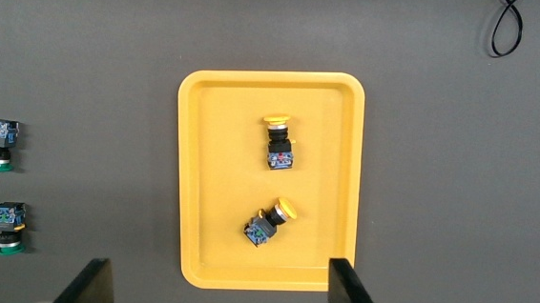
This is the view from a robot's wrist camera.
Question: 16cm wide hole, the tray near (227, 180) pass or not
Write 1 for yes and 0 for no.
Answer: 0

